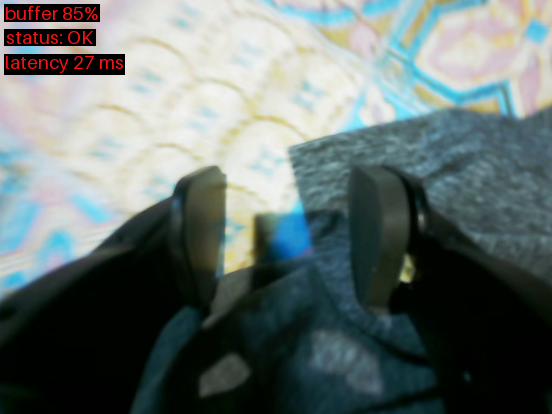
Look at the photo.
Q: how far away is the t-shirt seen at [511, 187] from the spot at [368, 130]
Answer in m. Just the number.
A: 0.052
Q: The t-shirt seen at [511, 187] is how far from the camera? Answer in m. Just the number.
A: 0.104
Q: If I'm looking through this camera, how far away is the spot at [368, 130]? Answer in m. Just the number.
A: 0.121
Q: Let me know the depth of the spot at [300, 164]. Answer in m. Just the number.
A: 0.124
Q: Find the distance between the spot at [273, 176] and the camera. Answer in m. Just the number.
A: 0.125
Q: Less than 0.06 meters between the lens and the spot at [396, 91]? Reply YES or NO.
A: NO
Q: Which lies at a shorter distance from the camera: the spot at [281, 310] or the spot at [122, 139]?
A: spot at [281, 310]
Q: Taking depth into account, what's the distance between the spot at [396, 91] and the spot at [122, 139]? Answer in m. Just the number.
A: 0.105
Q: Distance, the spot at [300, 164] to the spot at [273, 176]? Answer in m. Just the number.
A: 0.011
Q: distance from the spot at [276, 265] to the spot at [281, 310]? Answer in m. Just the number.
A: 0.020
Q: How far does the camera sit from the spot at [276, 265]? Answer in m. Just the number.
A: 0.122
